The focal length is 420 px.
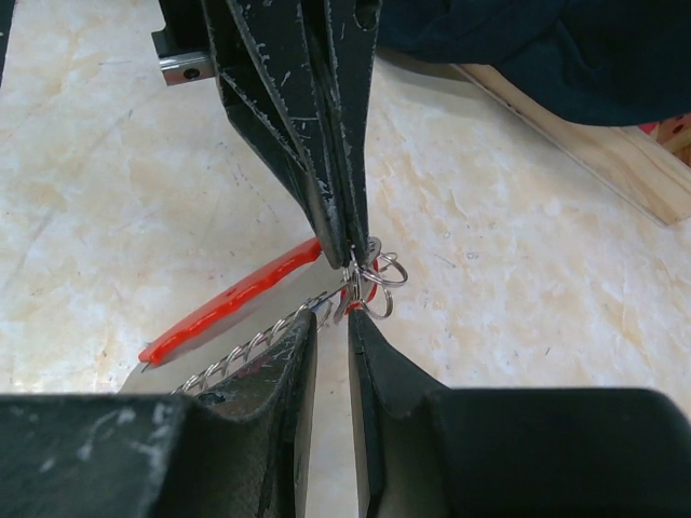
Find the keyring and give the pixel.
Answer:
(388, 271)

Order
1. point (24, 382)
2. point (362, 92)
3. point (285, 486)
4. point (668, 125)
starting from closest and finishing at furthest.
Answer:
point (285, 486)
point (362, 92)
point (24, 382)
point (668, 125)

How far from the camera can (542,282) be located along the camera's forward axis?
1.114ft

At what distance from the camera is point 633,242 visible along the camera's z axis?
396 mm

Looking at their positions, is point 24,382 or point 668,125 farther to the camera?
point 668,125

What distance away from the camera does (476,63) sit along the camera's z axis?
1.148 ft

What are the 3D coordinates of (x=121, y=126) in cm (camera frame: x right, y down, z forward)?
(-14.2, -8.6, 26.6)

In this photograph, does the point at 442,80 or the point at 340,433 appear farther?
the point at 442,80

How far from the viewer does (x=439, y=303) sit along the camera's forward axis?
0.981ft

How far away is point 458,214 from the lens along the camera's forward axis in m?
0.334

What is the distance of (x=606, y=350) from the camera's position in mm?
337

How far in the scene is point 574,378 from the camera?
1.040 feet

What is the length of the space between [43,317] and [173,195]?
97 millimetres

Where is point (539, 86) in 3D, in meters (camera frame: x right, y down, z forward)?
(0.159, -0.144, 0.344)

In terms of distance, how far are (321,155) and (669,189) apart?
15.70 inches

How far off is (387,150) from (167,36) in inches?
8.09

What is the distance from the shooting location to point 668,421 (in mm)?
34

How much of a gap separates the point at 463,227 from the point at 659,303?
0.207 m
